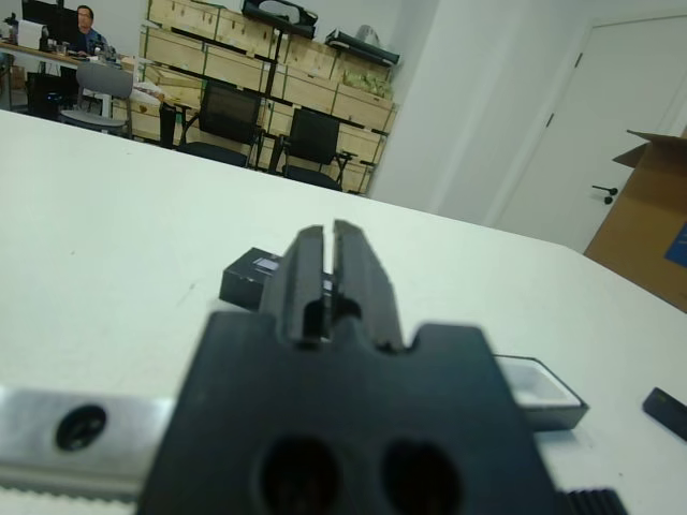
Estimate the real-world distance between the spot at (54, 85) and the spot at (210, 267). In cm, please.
The spot at (54, 85) and the spot at (210, 267) are 325.4 centimetres apart.
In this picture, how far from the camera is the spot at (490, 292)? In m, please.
The spot at (490, 292) sits 0.407 metres from the camera.
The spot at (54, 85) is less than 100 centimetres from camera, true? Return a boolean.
False
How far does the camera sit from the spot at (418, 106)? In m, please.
Measured from the camera, the spot at (418, 106) is 2.518 metres away.
